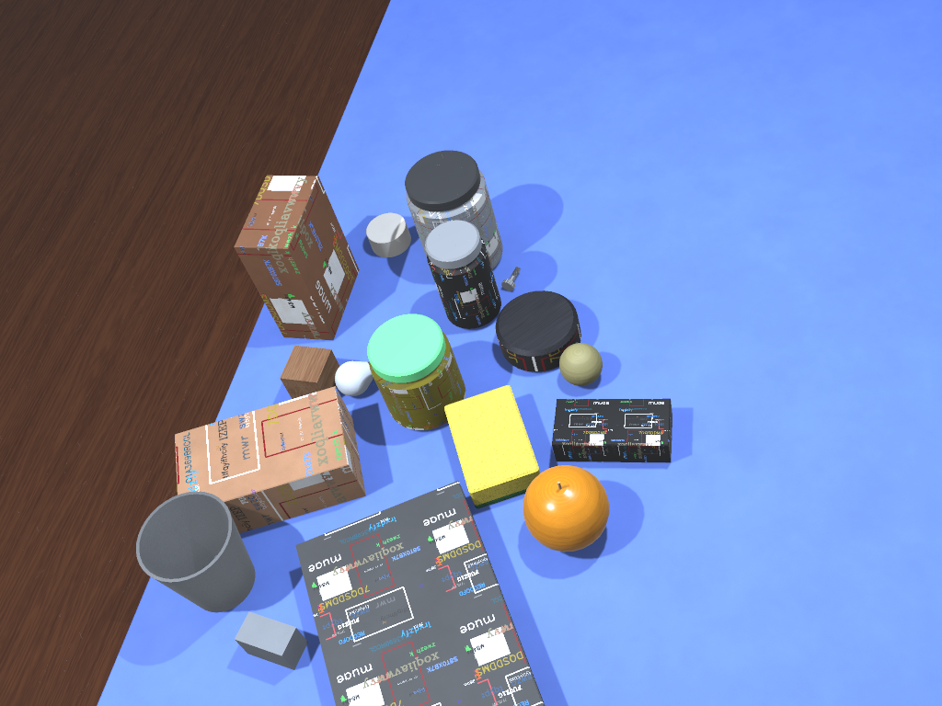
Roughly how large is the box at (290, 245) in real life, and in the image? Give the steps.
True span ≈ 18.2 cm
Opposite edges: (263, 182), (331, 339)
Apparent span = √((331 - 263)² + (339 - 182)²) = 171 px
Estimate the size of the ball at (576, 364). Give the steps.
True span ≈ 4.1 cm
Opposite edges: (559, 364), (602, 364)
Apparent span = 602 - 559 = 43 px
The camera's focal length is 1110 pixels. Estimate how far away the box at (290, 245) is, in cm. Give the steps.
Depth = focal length · true span / apparent span = 1110 · 18.2 / 171 = 118.1 cm
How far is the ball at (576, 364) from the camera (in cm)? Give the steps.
Depth = focal length · true span / apparent span = 1110 · 4.1 / 43 = 105.8 cm
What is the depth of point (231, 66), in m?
2.837
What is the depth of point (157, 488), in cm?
207.4
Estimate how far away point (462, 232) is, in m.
1.114
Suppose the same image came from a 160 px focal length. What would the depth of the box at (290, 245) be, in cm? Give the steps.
Depth = focal length · true span / apparent span = 160 · 18.2 / 171 = 17.0 cm
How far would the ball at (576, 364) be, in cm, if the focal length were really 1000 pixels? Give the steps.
Depth = focal length · true span / apparent span = 1000 · 4.1 / 43 = 95.3 cm
